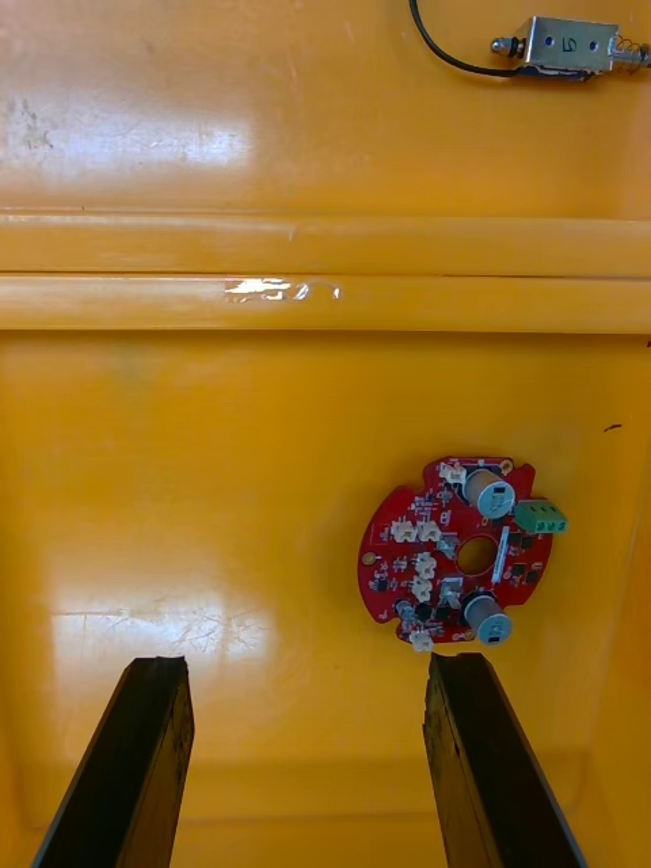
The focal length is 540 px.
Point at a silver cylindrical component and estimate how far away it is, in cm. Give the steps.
Pixel: (491, 495)
Opposite edges: (470, 474), (508, 512)
Size in pixels = sqrt((508 - 470)^2 + (512 - 474)^2) = 54 px
Real size: about 2.0 cm
Distance = focal length * real size / size in pixels = 540 * 2.0 / 54 = 20.0 cm
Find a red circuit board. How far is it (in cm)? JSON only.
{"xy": [387, 574], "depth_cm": 22.6}
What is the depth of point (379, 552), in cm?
22.3
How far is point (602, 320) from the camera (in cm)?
15.0
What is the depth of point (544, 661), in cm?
26.3
